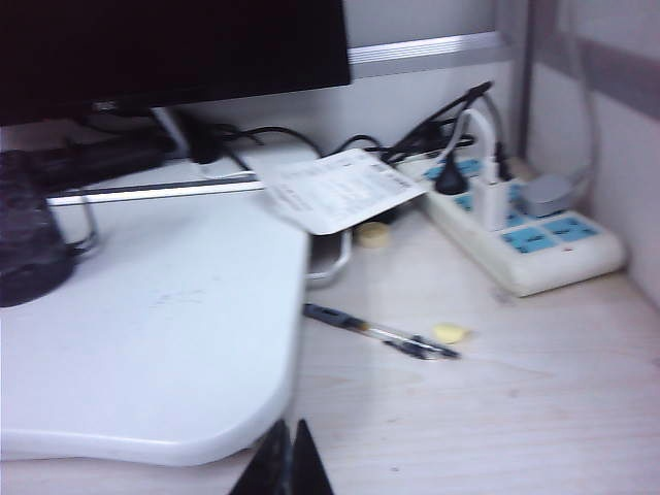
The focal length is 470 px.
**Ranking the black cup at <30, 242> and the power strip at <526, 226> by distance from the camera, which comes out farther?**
the power strip

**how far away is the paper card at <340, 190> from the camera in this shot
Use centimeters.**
~46.0cm

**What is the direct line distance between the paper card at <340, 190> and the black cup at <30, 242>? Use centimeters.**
~26.3cm

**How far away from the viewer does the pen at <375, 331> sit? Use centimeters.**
~37.1cm

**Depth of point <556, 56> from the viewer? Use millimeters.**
~496mm

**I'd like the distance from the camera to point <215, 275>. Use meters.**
~0.359m

